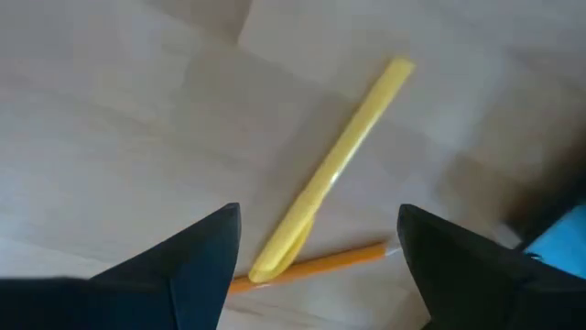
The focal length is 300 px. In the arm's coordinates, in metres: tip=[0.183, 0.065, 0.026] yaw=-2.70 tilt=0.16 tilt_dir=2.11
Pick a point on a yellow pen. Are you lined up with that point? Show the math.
Yellow pen: at (333, 165)
Where the gripper would land: (313, 160)
Offset right in the image ~ 0.009 m
Offset up in the image ~ -0.002 m
Image right, in the arm's axes = (cos(yaw), sin(yaw)) = (cos(-2.70), sin(-2.70)) = (-0.904, -0.427)
Image up, in the arm's axes = (-sin(yaw), cos(yaw)) = (0.427, -0.904)
Move = offset right * image right + offset up * image up = 0.009 * (-0.904, -0.427) + (-0.002) * (0.427, -0.904) = (-0.009, -0.002) m
Goal = tip + move = (0.183, 0.065) + (-0.009, -0.002) = (0.174, 0.063) m
Distance to move = sqrt((-0.009)**2 + (-0.002)**2) = 0.009 m
Lined up (within 0.02 m)? 0.009 < 0.02, so yes
